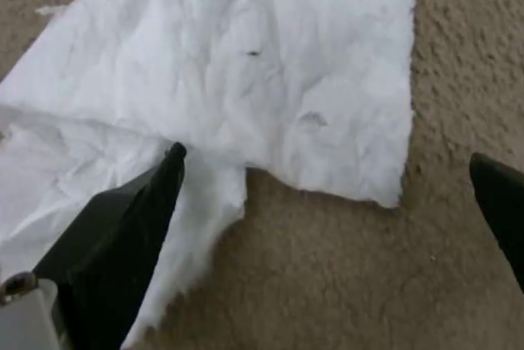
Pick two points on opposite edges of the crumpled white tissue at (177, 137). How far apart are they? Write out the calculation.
True span ≈ 13.5 cm
Edge pixels: (3, 137), (409, 137)
Span in the image = 409 − 3 = 406 px
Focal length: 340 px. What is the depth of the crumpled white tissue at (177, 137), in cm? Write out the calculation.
Depth = focal length × true span ÷ span in the image = 340 × 13.5 ÷ 406 = 11.3 cm
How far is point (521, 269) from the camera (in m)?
0.096
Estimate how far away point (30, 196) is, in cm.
10.4
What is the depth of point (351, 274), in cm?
11.6
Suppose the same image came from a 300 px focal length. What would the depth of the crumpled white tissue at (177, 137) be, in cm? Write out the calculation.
Depth = focal length × true span ÷ span in the image = 300 × 13.5 ÷ 406 = 10.0 cm
